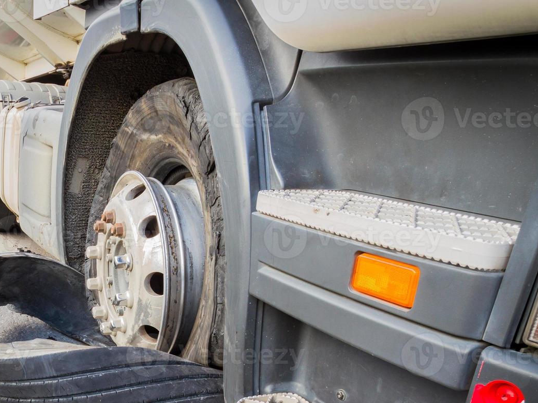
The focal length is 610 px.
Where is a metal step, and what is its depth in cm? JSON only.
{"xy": [397, 226], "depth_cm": 101.1}
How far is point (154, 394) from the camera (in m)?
1.51
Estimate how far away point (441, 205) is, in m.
1.11
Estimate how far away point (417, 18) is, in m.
1.00
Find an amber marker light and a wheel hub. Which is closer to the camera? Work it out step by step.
Amber marker light: pixel (385, 279), depth ~ 104.2 cm
Wheel hub: pixel (149, 262), depth ~ 177.3 cm
Comparison: 104.2 < 177.3
Closer: amber marker light
